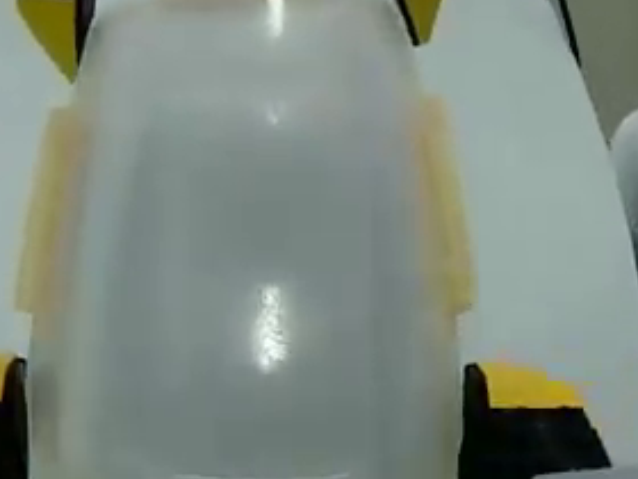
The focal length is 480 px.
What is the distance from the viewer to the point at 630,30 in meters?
1.243

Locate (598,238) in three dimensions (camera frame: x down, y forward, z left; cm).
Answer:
(0.6, 20.0, -13.2)

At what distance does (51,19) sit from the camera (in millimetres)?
117

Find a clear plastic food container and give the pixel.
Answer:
[244,263]

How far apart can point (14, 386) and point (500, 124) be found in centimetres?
21.9

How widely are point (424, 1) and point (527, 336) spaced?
13.6 cm

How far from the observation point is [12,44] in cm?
22.2

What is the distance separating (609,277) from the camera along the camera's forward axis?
0.195 meters

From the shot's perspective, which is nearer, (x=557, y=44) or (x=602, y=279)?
(x=602, y=279)

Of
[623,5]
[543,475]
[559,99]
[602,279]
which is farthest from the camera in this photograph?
[623,5]

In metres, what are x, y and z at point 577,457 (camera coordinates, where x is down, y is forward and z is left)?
(0.042, 0.072, -0.048)

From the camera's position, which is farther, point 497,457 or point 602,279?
point 602,279

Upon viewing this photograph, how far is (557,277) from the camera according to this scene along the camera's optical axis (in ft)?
0.638

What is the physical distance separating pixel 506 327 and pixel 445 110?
0.102 m

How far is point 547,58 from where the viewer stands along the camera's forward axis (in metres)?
0.232

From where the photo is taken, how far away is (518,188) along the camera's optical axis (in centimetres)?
20.7

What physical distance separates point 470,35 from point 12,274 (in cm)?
25.7

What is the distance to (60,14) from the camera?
11.6cm
